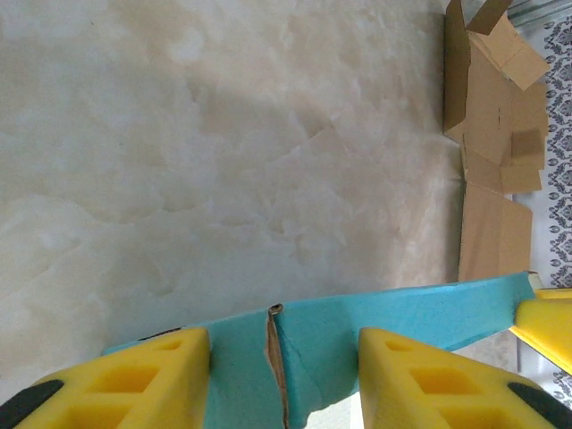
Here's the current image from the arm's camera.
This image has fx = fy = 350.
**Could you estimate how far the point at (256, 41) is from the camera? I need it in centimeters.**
22.9 centimeters.

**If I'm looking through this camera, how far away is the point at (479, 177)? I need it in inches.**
18.7 inches.

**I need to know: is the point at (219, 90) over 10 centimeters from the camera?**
Yes.

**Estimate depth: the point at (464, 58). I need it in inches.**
14.7 inches.

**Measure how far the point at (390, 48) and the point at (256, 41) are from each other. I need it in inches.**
6.7 inches.

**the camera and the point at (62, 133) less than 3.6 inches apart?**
No.

